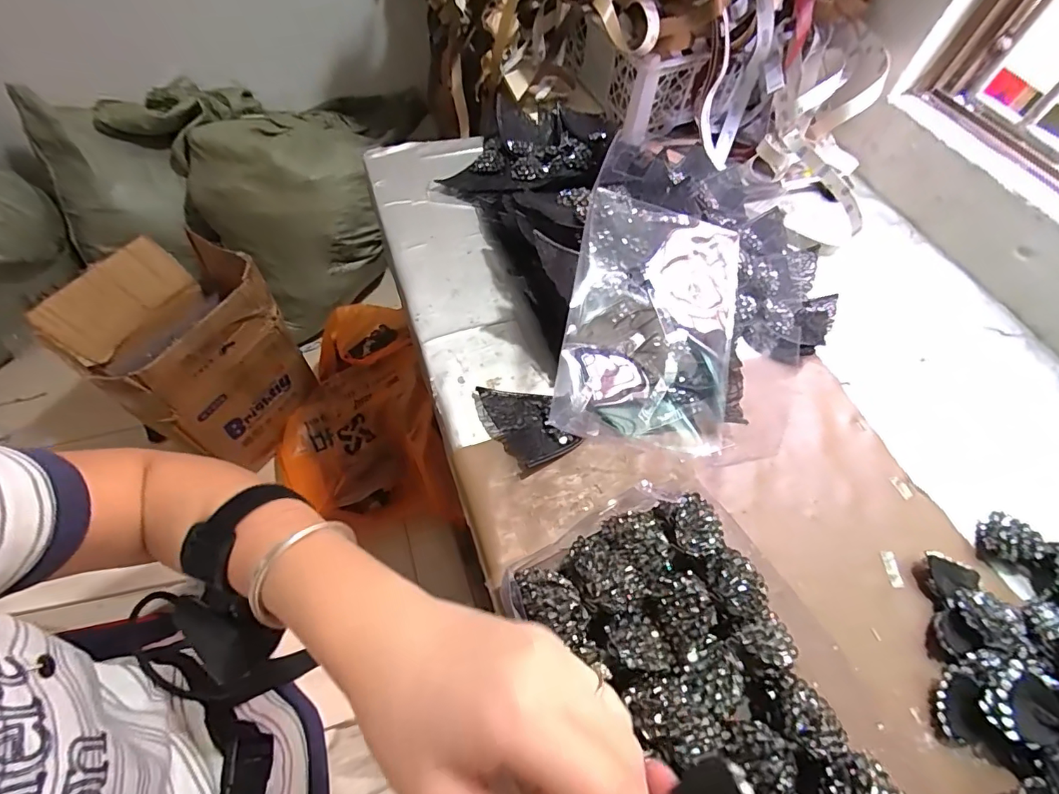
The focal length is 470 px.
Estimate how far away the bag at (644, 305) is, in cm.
50.7
